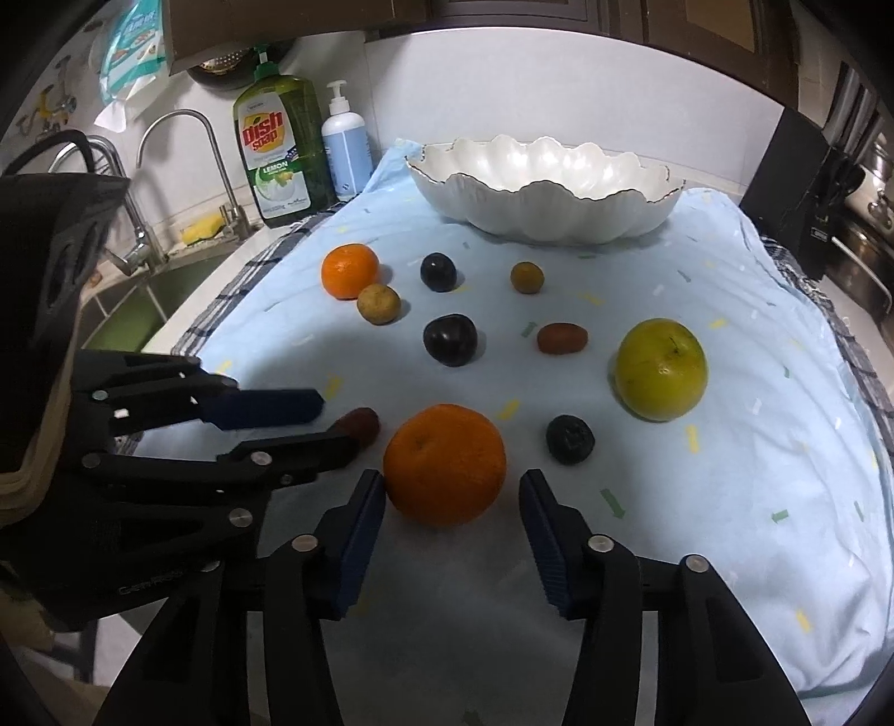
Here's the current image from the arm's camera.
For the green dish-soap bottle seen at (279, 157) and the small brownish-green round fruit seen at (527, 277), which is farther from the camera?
It's the green dish-soap bottle.
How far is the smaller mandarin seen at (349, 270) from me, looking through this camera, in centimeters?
I'd say 22.5 cm.
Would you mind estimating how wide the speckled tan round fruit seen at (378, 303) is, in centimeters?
roughly 2.6 cm
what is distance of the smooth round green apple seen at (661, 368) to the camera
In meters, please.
Depth: 0.128 m.
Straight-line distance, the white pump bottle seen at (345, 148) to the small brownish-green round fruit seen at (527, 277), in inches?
Close to 13.2 in.
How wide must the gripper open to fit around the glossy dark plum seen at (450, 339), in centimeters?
I'd say 2.8 cm.
